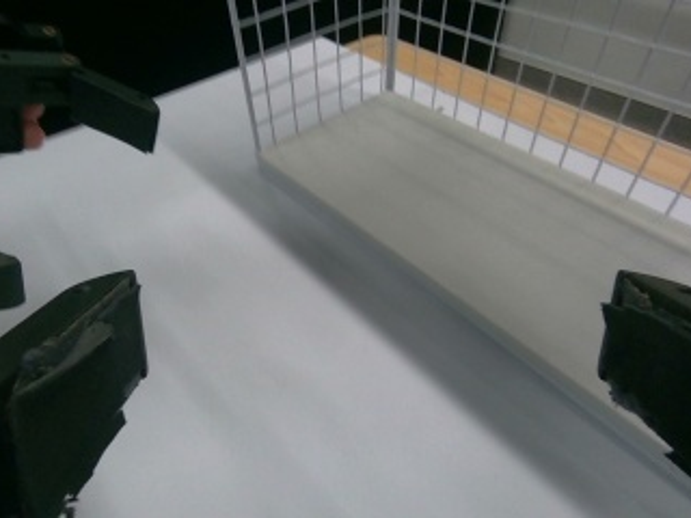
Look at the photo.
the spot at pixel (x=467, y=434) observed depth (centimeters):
23.4
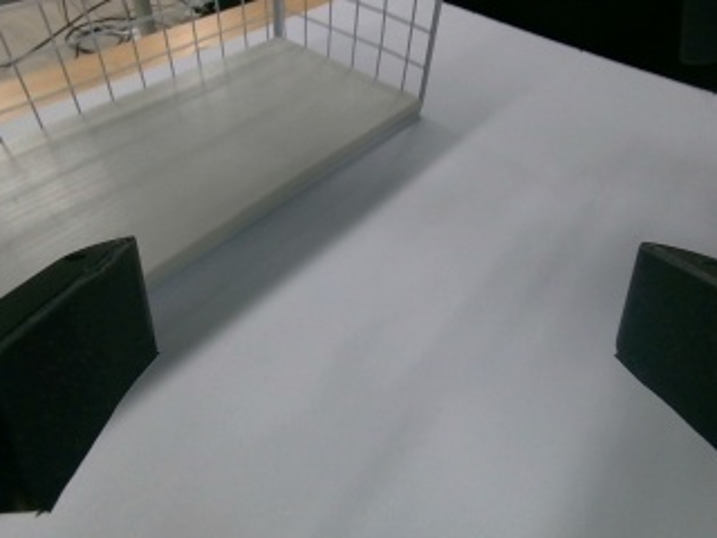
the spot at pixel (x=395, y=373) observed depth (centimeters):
22.5
